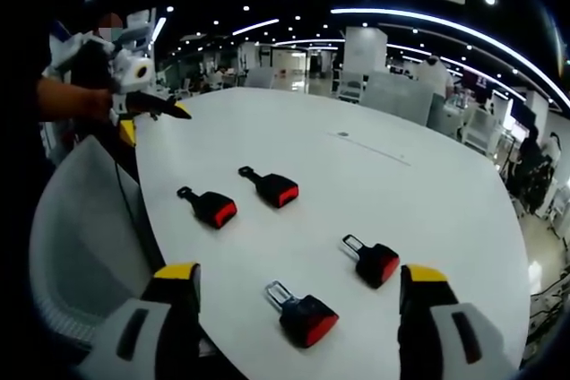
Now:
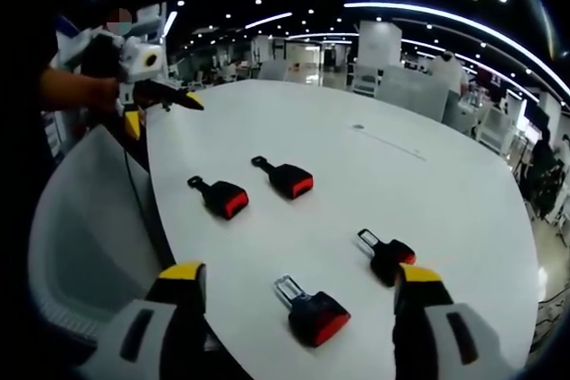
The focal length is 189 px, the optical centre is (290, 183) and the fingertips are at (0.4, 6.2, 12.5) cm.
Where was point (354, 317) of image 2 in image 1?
[342, 318]
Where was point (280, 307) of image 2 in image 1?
[271, 311]
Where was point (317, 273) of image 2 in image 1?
[305, 278]
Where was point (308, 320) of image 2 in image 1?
[299, 322]
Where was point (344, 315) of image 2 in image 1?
[333, 317]
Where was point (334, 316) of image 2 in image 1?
[323, 318]
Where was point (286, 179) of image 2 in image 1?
[272, 189]
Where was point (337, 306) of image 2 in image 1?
[325, 308]
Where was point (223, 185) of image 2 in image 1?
[212, 195]
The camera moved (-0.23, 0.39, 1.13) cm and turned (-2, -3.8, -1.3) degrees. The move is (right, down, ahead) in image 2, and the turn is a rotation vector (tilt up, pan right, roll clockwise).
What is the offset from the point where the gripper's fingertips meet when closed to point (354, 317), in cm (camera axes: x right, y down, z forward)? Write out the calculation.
In image 1: (342, 318)
Lens distortion: too large to triangulate
Estimated depth ≈ 15.9 cm
Right of the camera ≈ 6.9 cm
Down from the camera ≈ 14.7 cm
Offset = (right, down, depth) − fingertips = (6.9, 14.7, 15.9) − (0.4, 6.2, 12.5) = (6.5, 8.5, 3.4) cm
Between the fingers? no
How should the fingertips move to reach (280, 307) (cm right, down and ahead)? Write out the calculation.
In image 1: (271, 311)
Lens distortion: too large to triangulate
Estimated depth ≈ 17.4 cm
Right of the camera ≈ -1.1 cm
Down from the camera ≈ 13.7 cm
Offset = (right, down, depth) − fingertips = (-1.1, 13.7, 17.4) − (0.4, 6.2, 12.5) = (-1.5, 7.5, 4.9) cm
Between the fingers? no
